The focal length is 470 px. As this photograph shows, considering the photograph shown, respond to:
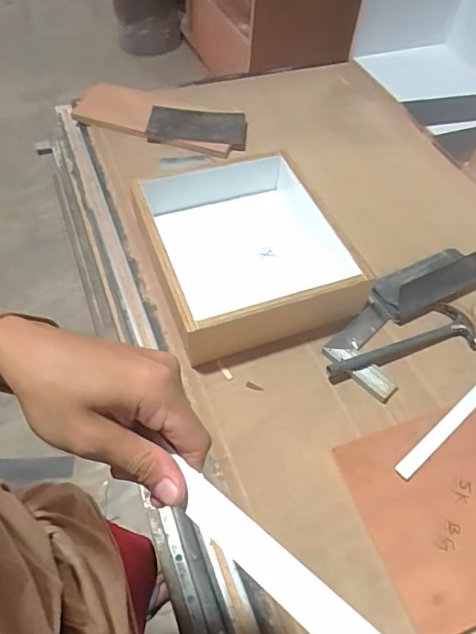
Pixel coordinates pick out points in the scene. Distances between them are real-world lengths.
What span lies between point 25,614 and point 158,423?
0.556ft

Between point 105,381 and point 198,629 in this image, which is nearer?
point 105,381

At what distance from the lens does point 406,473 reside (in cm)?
72.6

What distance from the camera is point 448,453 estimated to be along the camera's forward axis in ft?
2.44

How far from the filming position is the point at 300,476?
0.75 metres

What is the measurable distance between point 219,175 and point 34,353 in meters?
0.80

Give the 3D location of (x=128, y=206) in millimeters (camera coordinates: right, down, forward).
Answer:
(-243, -244, 1047)

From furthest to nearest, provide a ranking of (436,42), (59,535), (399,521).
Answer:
1. (436,42)
2. (399,521)
3. (59,535)

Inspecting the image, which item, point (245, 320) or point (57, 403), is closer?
point (57, 403)

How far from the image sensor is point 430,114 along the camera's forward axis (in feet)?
5.13

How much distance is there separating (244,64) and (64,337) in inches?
97.97

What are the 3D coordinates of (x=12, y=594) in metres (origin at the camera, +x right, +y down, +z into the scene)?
(-0.144, 0.178, 0.307)

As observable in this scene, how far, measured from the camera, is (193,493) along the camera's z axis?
0.27 metres

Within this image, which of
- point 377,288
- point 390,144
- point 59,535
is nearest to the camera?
point 59,535

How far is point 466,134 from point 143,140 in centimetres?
90.4

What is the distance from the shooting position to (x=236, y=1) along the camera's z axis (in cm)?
241.8

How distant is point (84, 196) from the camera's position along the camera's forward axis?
118.9 cm

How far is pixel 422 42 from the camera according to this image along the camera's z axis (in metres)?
1.56

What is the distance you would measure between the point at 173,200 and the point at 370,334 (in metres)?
0.51

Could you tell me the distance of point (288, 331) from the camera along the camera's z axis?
2.846 ft

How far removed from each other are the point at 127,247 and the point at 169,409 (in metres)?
0.79

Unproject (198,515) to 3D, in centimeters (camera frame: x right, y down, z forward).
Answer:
(-2.2, 11.3, 27.1)

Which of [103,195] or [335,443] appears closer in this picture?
[335,443]
